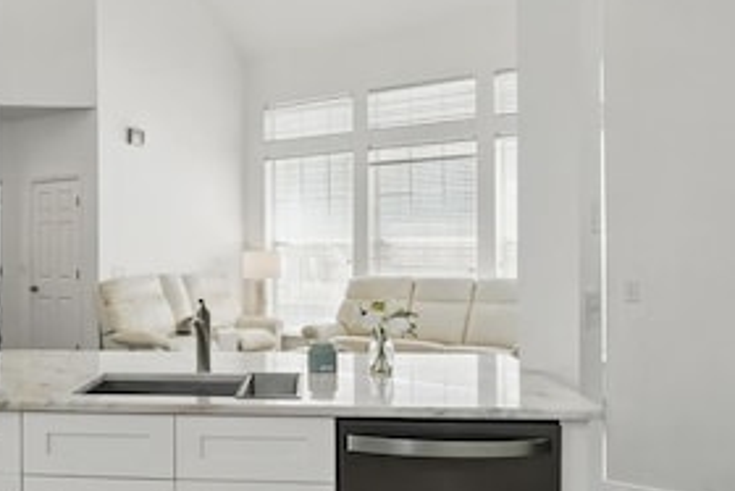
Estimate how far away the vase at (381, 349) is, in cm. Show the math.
Edges: (381, 322), (381, 377)
Physical size ≈ 18.4 cm
Apparent size = 377 - 322 = 55 px
Focal length ≈ 760 px
Distance from the camera = focal length * physical size / apparent size = 760 * 18.4 / 55 = 254.3 cm
